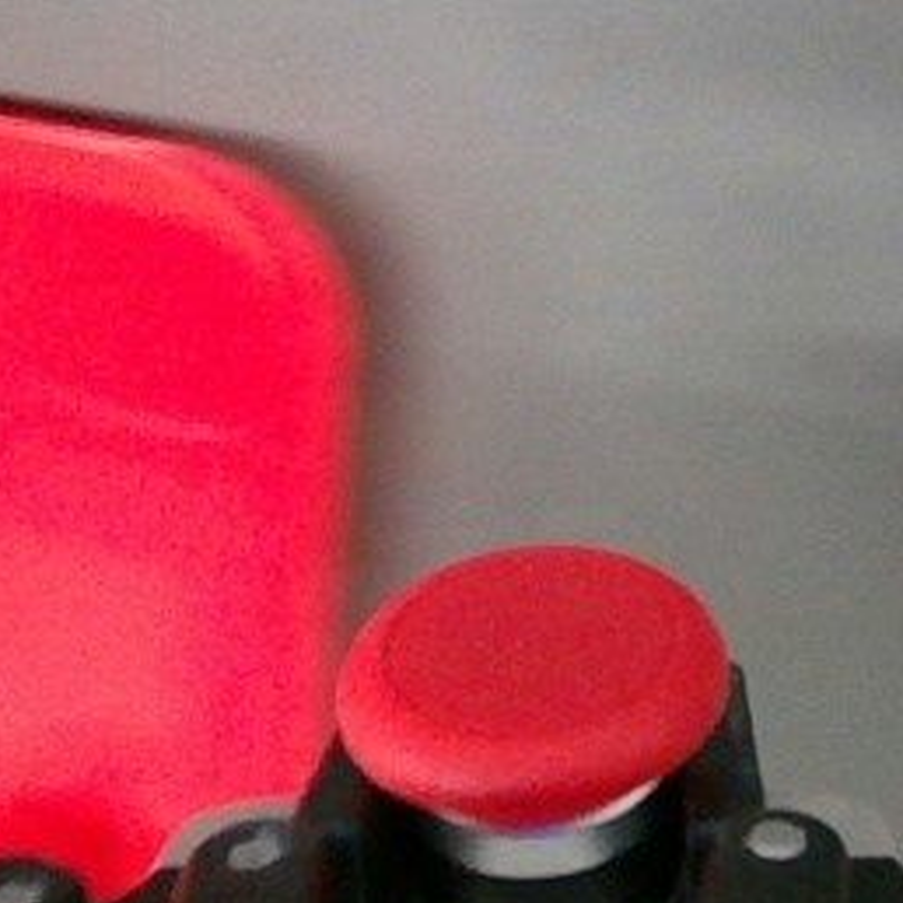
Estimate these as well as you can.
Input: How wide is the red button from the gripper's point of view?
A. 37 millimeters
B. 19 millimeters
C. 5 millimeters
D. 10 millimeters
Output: A
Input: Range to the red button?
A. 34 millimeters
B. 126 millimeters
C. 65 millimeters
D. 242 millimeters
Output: B
